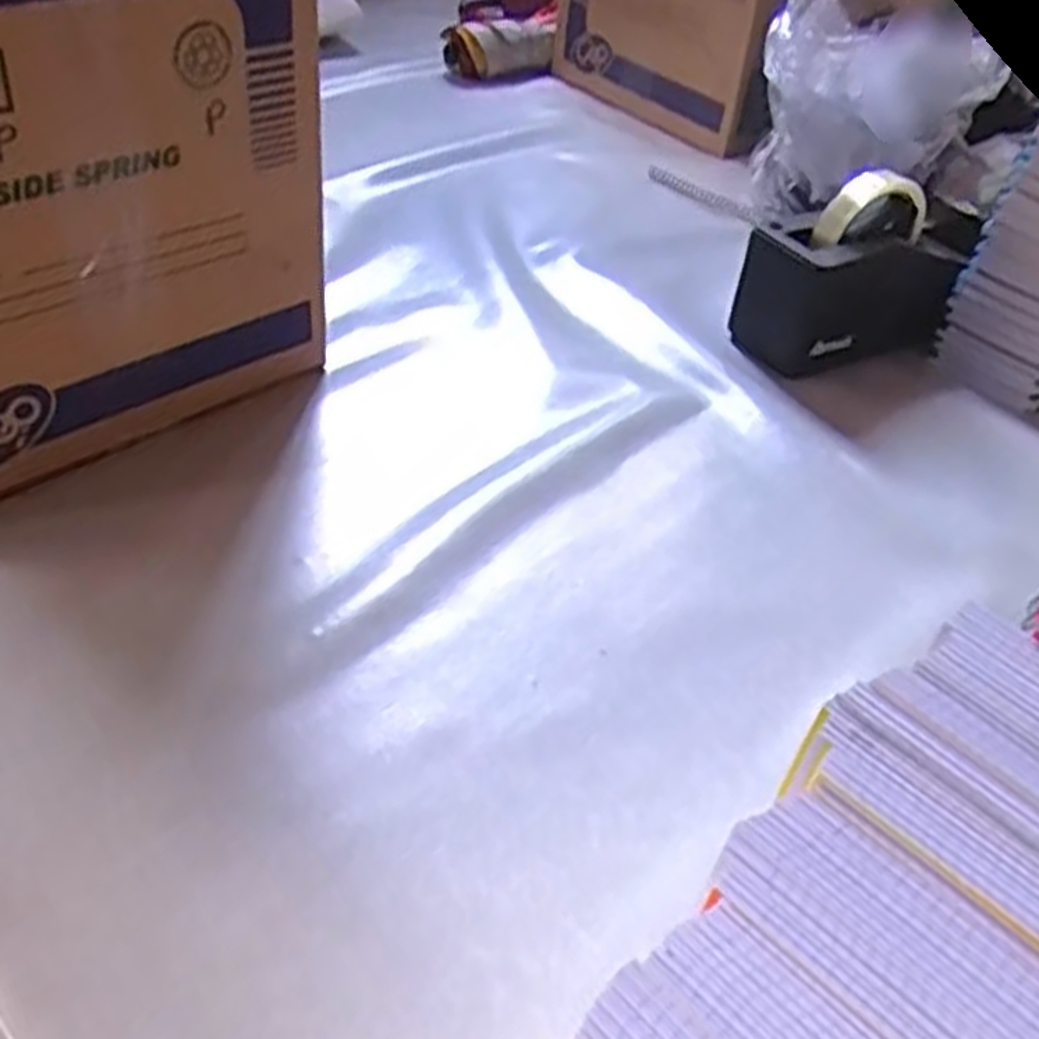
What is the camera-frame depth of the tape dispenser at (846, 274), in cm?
75.8
